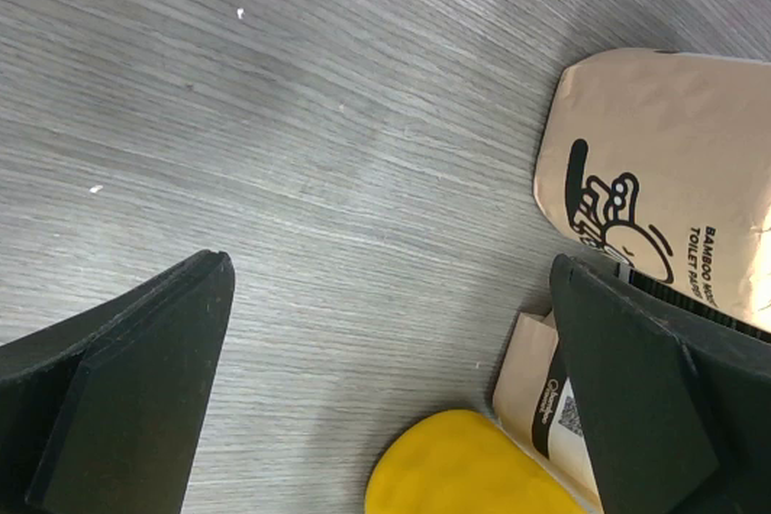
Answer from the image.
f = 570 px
How should the gripper move sideways to get away from the yellow mug: to the left or to the right?
Left
If the printed tan roll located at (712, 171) were slid to the yellow mug, which way would it move in the image, down or up?
Down
Going sideways, which direction moves the gripper away from the printed tan roll: right or left?
Left
